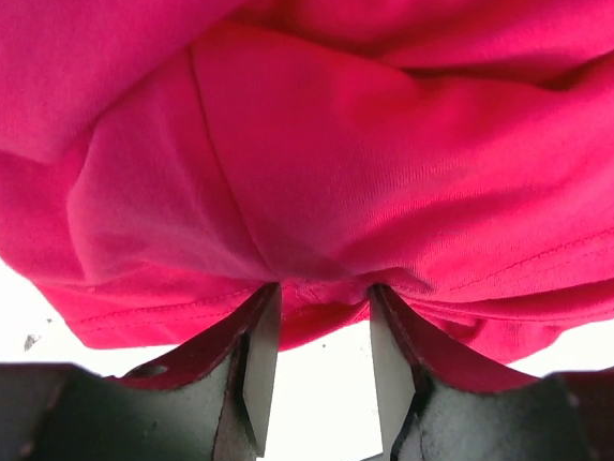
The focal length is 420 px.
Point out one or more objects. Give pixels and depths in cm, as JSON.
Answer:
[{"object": "t-shirt", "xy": [332, 160], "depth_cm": 8.7}]

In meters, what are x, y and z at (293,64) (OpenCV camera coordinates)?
(-0.003, -0.032, 0.082)

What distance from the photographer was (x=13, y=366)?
3.6 cm

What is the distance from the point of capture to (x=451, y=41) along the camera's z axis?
0.083 meters

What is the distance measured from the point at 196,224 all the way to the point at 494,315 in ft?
0.362

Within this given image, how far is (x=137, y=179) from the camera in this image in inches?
3.67

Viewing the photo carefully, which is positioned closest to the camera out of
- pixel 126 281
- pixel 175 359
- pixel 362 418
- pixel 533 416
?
pixel 533 416

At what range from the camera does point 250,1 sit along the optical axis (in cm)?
7.8

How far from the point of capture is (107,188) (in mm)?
95

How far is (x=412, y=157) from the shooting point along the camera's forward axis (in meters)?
0.085

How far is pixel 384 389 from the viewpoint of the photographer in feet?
0.357

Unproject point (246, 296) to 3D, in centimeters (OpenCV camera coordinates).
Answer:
(-2.2, 2.4, 15.6)

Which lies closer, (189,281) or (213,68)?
(213,68)

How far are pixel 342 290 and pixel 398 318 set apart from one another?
0.125 ft

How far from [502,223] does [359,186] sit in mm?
42

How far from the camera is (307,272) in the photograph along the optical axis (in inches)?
4.36

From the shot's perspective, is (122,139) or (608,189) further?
(608,189)

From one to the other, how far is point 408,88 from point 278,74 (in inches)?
1.06
